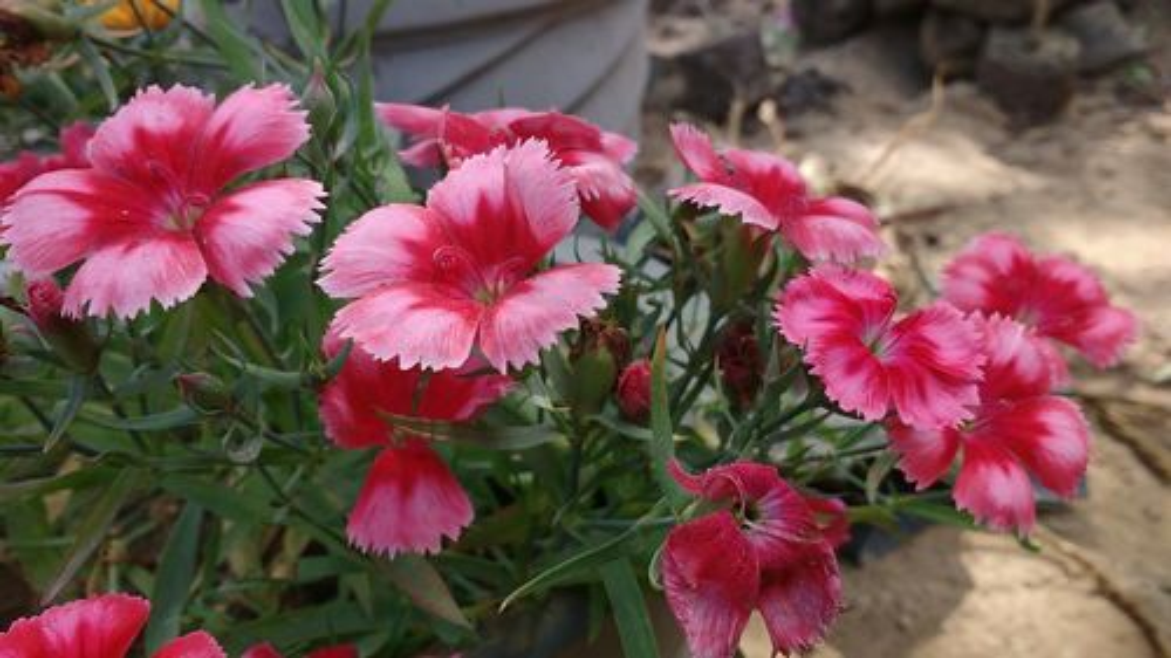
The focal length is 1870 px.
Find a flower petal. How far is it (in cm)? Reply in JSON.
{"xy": [413, 324], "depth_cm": 23.2}
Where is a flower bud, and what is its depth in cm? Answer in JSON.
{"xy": [596, 364], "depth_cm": 25.1}
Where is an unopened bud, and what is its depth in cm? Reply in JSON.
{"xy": [62, 326], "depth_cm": 25.3}
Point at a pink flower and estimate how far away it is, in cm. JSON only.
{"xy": [467, 268], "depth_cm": 24.6}
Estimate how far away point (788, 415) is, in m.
0.265
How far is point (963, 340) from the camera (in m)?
0.252
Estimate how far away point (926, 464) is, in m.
0.258
